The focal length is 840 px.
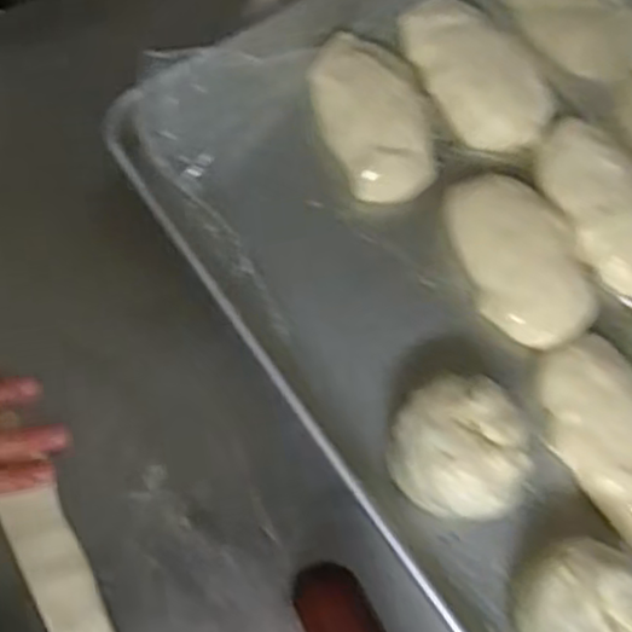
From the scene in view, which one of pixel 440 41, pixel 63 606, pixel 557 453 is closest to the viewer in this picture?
pixel 63 606

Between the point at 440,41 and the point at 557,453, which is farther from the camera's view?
the point at 440,41

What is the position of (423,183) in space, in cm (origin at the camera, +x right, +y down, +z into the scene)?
(7.0, -8.8, 56.9)

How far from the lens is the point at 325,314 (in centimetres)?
54.4

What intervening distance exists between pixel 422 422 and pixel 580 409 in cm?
11.0

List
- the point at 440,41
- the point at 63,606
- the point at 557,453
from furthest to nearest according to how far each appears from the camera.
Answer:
the point at 440,41, the point at 557,453, the point at 63,606

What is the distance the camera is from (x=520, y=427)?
1.599 ft

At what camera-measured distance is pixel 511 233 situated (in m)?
0.549

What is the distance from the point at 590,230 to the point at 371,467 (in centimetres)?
20.9

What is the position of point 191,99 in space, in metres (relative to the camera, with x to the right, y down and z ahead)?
(-0.080, -0.139, 0.536)

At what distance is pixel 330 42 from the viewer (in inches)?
23.07

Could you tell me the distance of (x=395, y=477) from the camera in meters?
0.490

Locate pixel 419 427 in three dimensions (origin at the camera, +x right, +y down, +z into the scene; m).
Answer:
(0.058, 0.063, 0.481)

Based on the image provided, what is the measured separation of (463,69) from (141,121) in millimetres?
224

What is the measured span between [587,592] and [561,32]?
15.01 inches

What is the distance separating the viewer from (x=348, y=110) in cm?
56.0

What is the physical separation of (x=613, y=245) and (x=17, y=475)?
0.398 metres

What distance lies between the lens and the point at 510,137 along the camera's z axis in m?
0.594

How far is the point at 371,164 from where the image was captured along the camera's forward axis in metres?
0.560

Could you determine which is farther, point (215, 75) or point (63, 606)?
point (215, 75)

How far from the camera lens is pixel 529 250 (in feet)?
1.809

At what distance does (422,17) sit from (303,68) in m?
0.089
